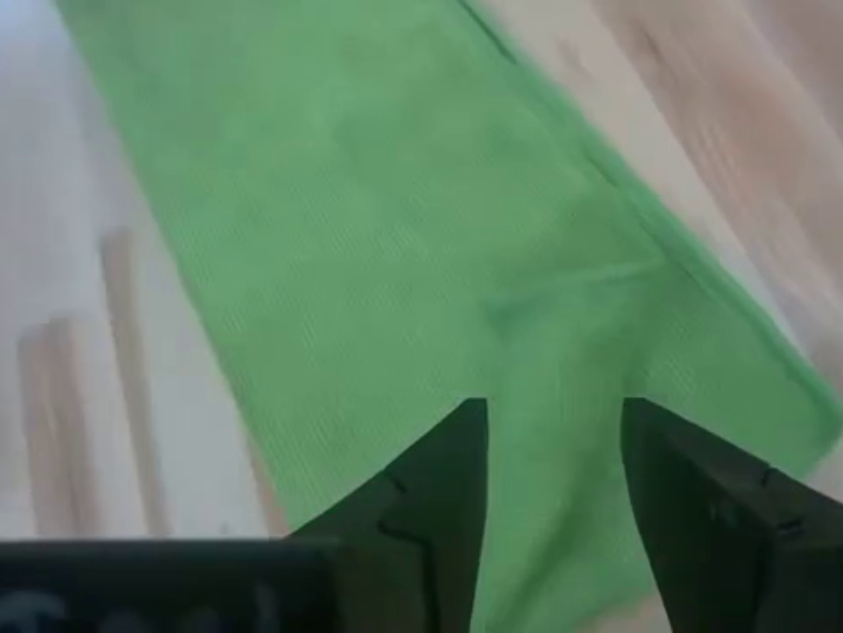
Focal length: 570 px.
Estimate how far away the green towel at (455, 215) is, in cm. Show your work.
Physical size: about 16.5 cm
Endpoints: (242, 414), (572, 108)
Size in the image = sqrt((572 - 242)^2 + (414 - 108)^2) = 450 px
Depth = focal length * physical size / size in the image = 570 * 16.5 / 450 = 20.9 cm
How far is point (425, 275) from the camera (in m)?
0.203
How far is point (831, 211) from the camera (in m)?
0.184
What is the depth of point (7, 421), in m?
0.223
